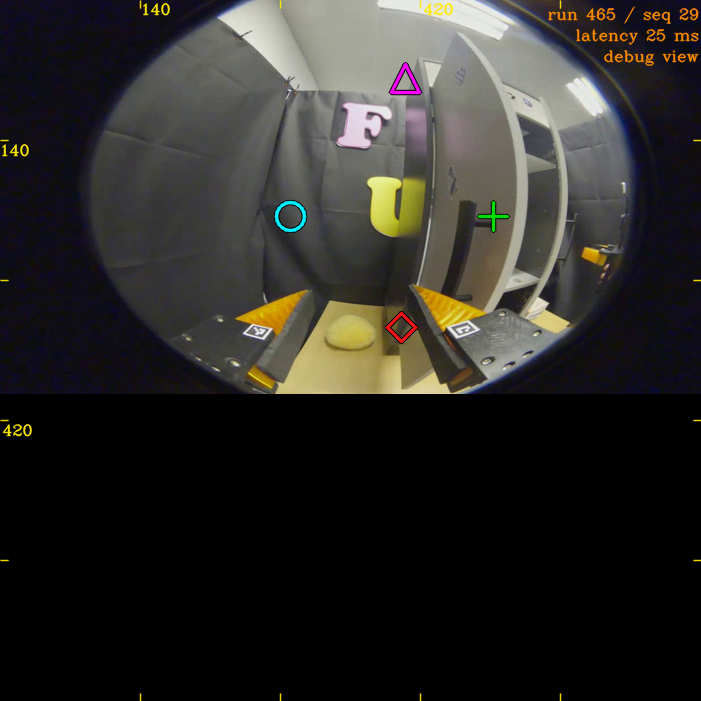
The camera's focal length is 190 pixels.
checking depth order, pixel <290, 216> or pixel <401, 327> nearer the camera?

pixel <401, 327>

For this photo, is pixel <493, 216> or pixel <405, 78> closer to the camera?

pixel <493, 216>

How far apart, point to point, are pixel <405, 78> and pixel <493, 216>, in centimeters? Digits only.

264.6

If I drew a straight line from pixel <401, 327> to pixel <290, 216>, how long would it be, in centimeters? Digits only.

73.7

